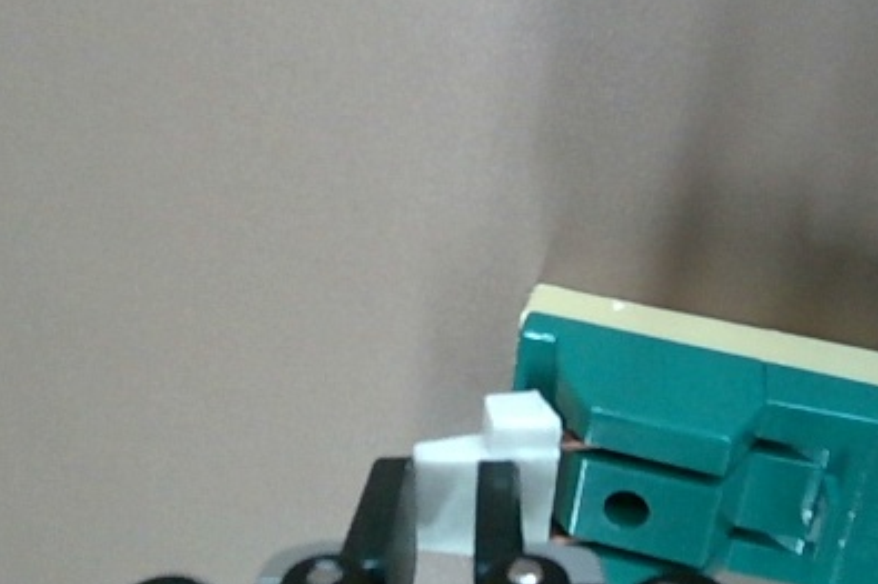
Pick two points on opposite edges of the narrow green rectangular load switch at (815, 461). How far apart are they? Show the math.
Actual size ≈ 5.0 cm
Opposite edges: (791, 583), (839, 344)
Apparent size = sqrt((839 - 791)^2 + (583 - 344)^2) = 244 px
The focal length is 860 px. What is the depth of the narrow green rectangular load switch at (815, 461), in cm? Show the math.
Depth = focal length * actual size / apparent size = 860 * 5.0 / 244 = 17.6 cm
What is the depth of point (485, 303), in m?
0.210
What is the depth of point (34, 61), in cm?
22.2
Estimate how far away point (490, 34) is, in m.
0.191
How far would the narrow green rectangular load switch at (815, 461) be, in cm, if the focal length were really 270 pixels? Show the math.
Depth = focal length * actual size / apparent size = 270 * 5.0 / 244 = 5.5 cm
